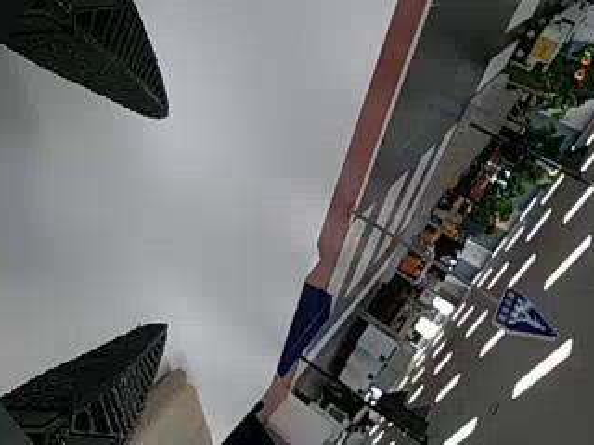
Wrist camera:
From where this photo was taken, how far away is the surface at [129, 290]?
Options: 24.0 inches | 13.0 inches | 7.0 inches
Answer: 13.0 inches
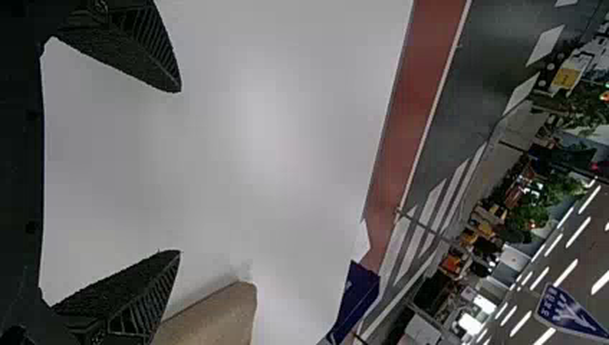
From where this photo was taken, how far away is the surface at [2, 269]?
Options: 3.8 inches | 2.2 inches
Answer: 3.8 inches
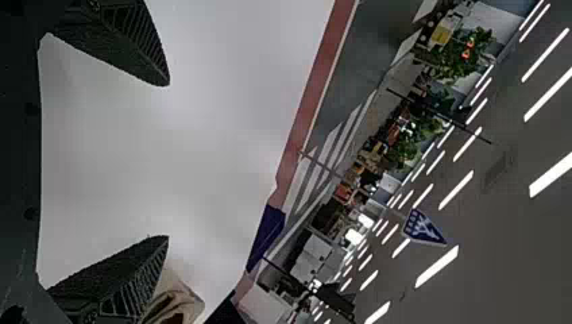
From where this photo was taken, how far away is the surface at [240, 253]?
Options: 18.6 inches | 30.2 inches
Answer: 30.2 inches
